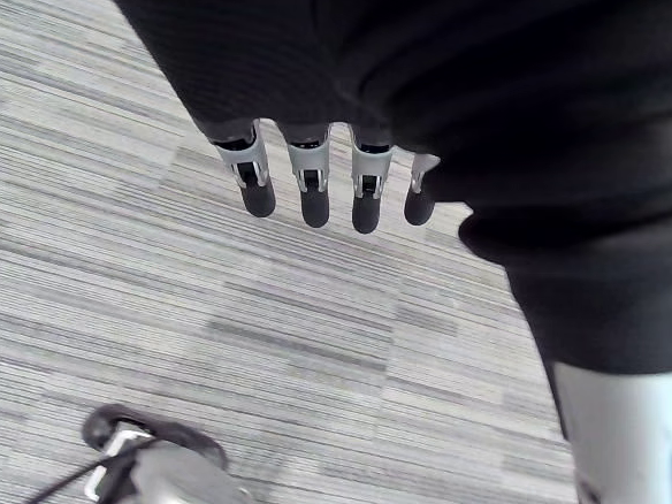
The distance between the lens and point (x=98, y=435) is 46.6 cm.
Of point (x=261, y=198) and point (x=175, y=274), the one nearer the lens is point (x=261, y=198).
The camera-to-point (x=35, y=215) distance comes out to 54.8 cm.
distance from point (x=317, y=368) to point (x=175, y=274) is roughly 26.5 cm
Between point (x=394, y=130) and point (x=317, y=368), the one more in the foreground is point (x=394, y=130).
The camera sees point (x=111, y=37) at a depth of 66.1 cm.
